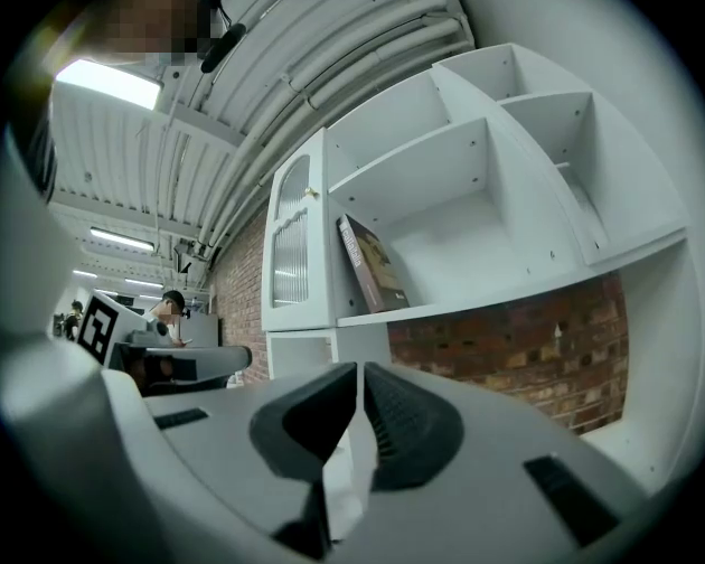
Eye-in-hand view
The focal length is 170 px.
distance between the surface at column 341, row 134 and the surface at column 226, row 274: 2194mm
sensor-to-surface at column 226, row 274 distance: 1918mm
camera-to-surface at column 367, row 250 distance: 377mm
